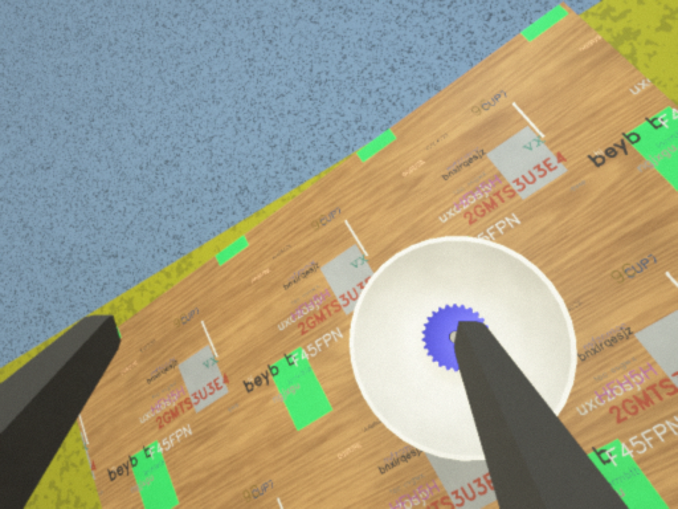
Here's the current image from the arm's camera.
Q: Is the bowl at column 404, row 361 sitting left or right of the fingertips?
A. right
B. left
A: A
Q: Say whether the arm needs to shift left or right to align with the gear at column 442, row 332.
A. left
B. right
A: B
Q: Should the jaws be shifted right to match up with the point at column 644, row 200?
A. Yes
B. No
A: A
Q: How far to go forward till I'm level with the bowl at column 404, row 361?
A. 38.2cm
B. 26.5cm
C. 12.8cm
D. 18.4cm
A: D
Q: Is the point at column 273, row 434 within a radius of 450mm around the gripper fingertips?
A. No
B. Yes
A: B
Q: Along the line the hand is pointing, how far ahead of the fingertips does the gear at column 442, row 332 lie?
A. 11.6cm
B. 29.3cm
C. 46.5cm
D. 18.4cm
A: D
